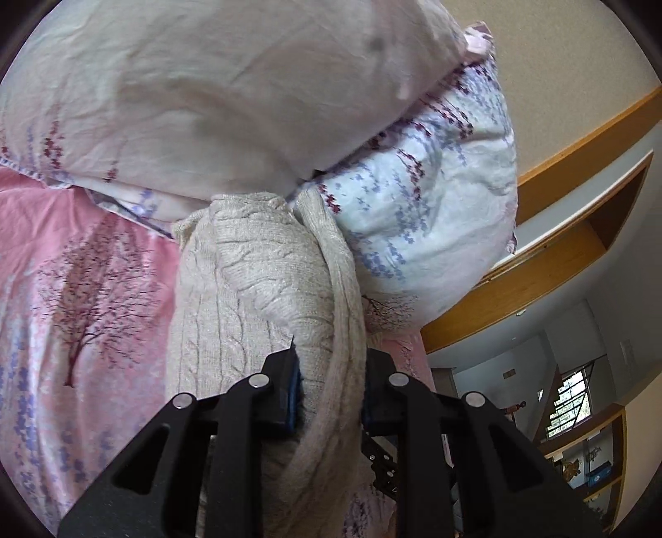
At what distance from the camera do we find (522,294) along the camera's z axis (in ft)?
4.222

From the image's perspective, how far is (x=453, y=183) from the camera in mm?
261

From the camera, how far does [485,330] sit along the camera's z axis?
1456 mm

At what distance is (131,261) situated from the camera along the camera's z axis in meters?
0.152

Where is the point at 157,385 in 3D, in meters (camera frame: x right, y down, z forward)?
(-0.119, 0.079, 0.131)

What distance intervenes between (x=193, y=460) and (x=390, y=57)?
0.790ft

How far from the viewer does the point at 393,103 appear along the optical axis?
0.572ft

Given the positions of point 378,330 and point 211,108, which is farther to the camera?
point 378,330

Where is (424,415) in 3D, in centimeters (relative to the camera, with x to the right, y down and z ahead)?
(2.7, 4.2, 6.1)

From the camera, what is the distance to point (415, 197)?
0.779 feet

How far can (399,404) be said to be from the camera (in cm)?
7.3

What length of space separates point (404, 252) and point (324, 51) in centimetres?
22.3

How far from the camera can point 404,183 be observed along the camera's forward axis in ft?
0.726

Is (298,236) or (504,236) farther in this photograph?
(504,236)

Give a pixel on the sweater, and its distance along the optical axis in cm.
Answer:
[257,289], 11.7 cm

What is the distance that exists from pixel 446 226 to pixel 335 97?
0.210 metres

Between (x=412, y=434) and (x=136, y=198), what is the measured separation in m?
0.210

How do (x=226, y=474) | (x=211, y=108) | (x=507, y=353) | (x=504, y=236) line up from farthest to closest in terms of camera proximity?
(x=507, y=353) > (x=504, y=236) > (x=211, y=108) > (x=226, y=474)
